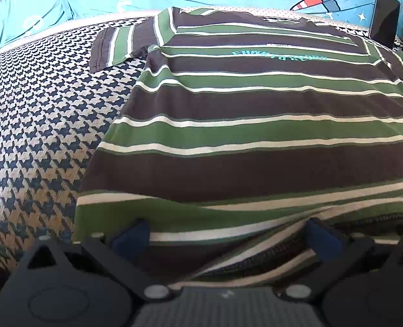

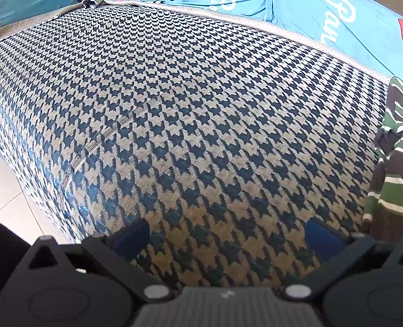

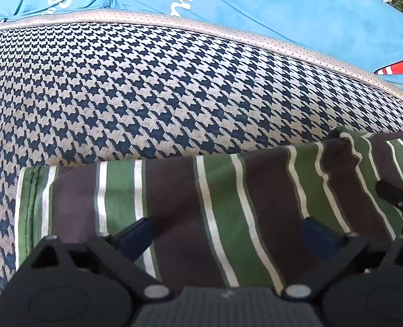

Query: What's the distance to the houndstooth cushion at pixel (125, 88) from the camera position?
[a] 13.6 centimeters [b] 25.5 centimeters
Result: [b]
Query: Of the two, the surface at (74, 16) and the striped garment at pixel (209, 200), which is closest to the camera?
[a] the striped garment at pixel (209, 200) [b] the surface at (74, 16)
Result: [a]
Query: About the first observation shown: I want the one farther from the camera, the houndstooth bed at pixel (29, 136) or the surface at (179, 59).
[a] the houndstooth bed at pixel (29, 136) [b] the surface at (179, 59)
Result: [b]
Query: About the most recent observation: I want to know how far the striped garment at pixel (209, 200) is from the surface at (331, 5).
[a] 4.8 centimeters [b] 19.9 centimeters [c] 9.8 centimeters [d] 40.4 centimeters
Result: [d]
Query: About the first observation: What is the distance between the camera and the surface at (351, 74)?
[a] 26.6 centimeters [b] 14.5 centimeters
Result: [a]
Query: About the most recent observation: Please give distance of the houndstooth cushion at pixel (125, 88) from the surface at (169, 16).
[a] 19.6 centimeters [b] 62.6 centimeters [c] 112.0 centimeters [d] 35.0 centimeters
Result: [a]
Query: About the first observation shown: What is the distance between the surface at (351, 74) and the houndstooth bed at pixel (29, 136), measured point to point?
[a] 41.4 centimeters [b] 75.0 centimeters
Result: [a]
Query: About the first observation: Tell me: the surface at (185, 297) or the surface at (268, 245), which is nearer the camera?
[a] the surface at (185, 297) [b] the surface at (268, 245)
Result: [a]
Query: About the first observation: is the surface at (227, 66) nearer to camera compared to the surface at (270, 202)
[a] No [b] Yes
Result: [a]
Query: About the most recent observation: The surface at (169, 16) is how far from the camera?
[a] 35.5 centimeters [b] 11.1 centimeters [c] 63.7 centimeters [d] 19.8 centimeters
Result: [a]
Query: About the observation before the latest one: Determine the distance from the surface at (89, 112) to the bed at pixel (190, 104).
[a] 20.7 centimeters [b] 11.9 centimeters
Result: [b]
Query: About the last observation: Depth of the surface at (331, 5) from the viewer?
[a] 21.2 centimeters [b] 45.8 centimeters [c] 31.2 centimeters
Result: [c]
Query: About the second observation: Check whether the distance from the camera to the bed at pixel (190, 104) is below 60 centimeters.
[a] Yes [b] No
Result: [a]
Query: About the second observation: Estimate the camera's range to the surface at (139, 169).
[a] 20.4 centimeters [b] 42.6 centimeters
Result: [a]
